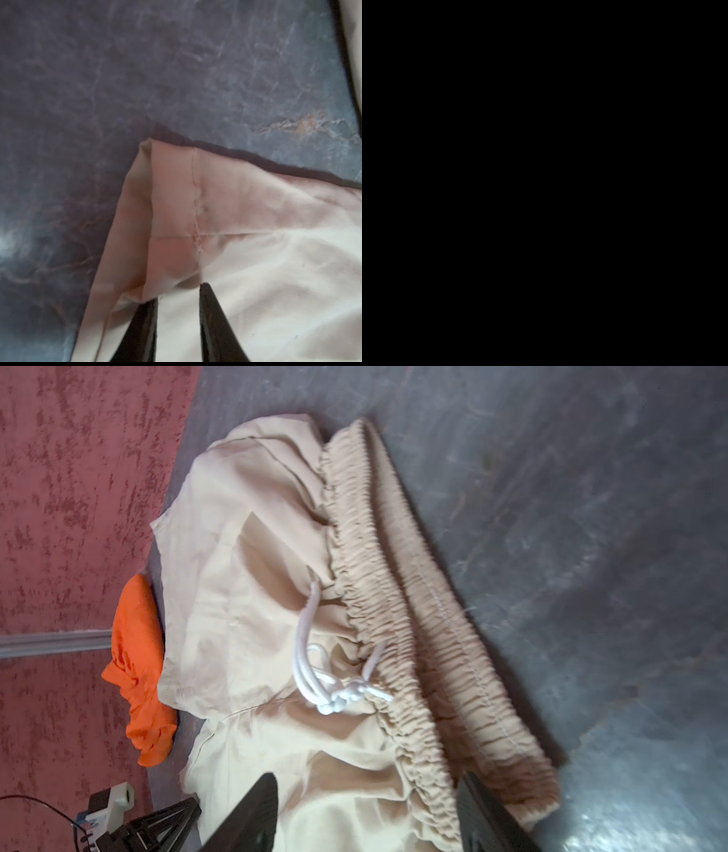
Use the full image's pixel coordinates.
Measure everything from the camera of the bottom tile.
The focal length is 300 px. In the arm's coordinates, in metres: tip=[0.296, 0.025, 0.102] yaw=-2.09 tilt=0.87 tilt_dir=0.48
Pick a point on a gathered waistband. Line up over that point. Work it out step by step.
Gathered waistband: pixel (403, 621)
Where the gripper would land: (469, 722)
Offset right in the picture ≈ -0.037 m
Offset up in the picture ≈ 0.047 m
Picture right, in the arm's axes = (cos(yaw), sin(yaw)) = (cos(-2.09), sin(-2.09)) = (-0.496, -0.868)
Picture up, in the arm's axes = (-sin(yaw), cos(yaw)) = (0.868, -0.496)
Move = offset right · picture right + offset up · picture up = -0.037 · (-0.496, -0.868) + 0.047 · (0.868, -0.496) = (0.059, 0.009) m
Target = tip + move = (0.296, 0.025) + (0.059, 0.009) = (0.355, 0.034) m
Distance to move = √(0.059² + 0.009²) = 0.060 m
Lined up already (within 0.02 m)? 0.060 ≥ 0.02, so no
